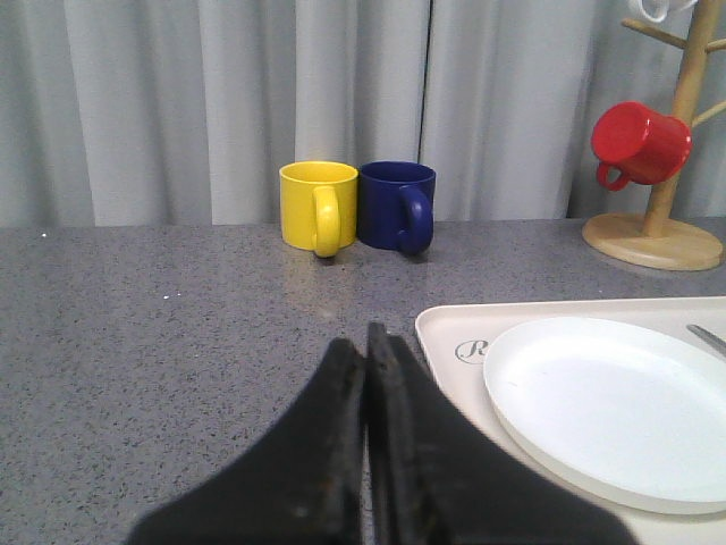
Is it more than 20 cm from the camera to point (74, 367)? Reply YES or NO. YES
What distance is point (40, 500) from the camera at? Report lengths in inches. ~12.1 in
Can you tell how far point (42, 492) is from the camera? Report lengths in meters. ~0.313 m
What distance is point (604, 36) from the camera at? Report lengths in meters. ~0.651 m
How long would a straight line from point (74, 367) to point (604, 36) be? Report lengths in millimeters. ~640 mm
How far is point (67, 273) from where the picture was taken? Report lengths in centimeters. ~56.3 cm
